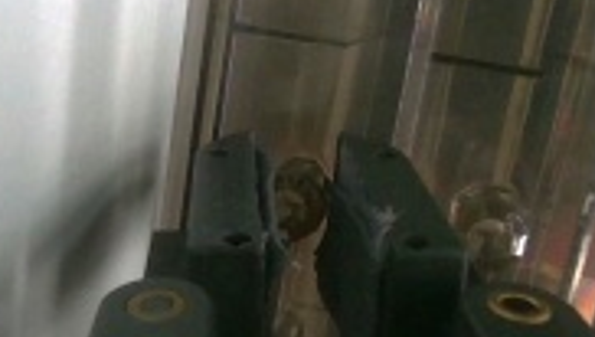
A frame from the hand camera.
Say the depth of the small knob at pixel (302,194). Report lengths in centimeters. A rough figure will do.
10
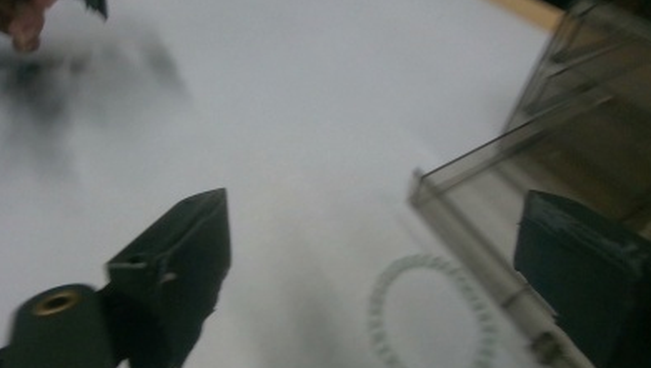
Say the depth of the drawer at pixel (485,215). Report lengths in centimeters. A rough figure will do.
22
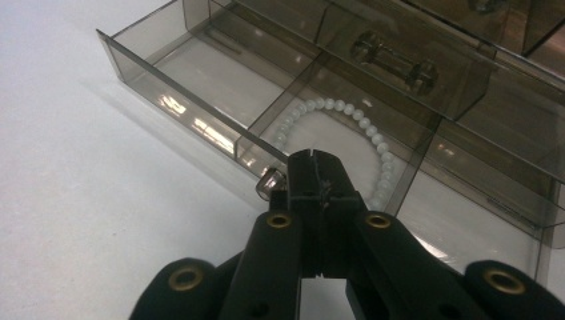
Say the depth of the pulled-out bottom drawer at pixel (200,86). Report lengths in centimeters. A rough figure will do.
16
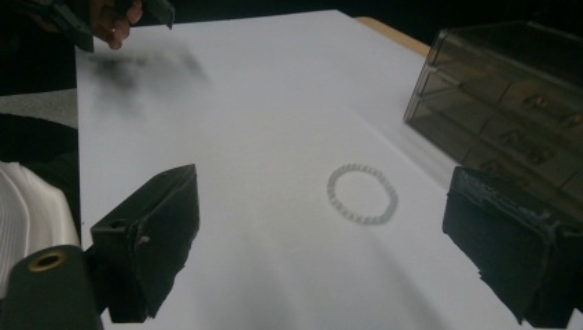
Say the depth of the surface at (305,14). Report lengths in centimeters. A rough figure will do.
62
